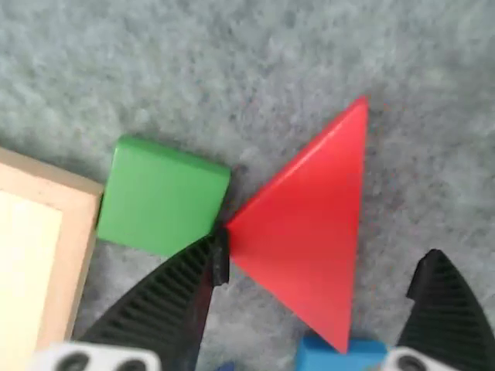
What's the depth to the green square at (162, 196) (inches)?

4.4 in

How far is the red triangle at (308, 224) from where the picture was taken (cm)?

11.5 cm

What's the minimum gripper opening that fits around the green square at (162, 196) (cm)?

3.6 cm

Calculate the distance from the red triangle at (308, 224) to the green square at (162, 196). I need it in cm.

4.8 cm

